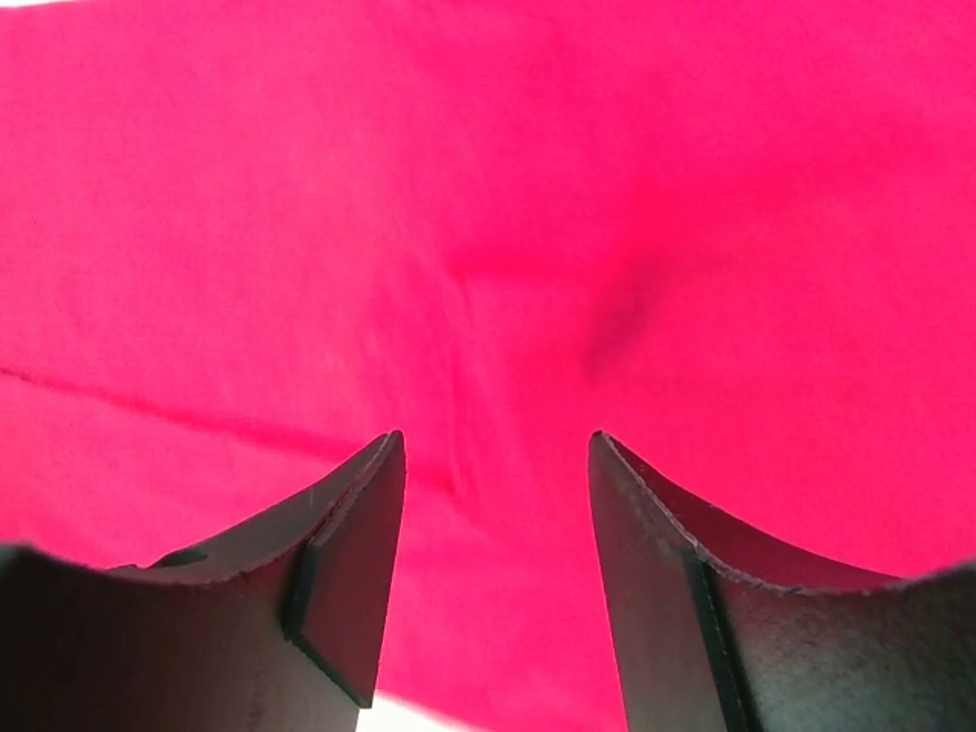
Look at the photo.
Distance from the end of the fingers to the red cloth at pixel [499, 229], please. about 3.8in
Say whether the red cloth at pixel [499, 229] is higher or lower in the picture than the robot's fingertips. higher
